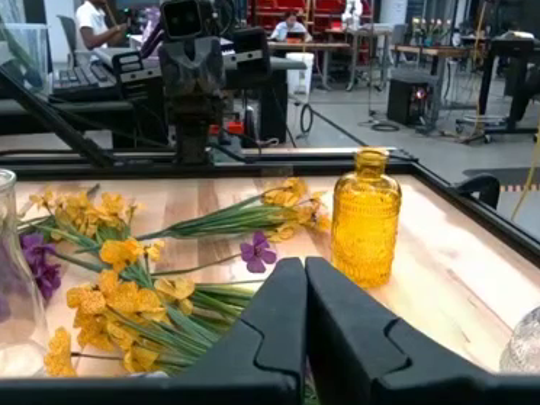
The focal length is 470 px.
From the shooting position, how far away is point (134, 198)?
2.078 ft

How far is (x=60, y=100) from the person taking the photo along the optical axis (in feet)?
3.165

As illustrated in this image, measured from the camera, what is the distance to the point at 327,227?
573 mm

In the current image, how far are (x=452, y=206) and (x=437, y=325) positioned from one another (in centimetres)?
29.4

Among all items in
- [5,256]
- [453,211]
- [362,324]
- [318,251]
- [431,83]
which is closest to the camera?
[362,324]

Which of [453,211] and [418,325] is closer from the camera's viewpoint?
[418,325]

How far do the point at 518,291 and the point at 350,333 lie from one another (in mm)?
461

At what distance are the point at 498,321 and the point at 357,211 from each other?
0.509 ft

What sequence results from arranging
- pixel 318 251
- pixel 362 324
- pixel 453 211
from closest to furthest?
1. pixel 362 324
2. pixel 318 251
3. pixel 453 211

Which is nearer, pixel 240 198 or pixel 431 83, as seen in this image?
pixel 240 198

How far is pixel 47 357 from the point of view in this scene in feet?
1.050

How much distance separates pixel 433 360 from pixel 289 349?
0.019 metres

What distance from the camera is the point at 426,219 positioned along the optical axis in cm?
61.3

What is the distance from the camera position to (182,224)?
0.527m

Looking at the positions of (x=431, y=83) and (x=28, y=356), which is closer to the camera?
(x=28, y=356)

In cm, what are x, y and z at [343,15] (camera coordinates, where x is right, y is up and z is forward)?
(72.0, 184.7, 463.2)

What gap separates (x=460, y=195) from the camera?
68.4cm

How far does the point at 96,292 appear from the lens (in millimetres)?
296

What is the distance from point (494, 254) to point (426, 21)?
4492mm

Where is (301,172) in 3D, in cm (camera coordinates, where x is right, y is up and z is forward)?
(5.0, 5.0, 76.8)

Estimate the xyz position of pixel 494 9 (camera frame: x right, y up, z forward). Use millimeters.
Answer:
(1935, 1668, 4077)

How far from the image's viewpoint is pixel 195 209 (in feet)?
1.988

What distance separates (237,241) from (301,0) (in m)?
4.492
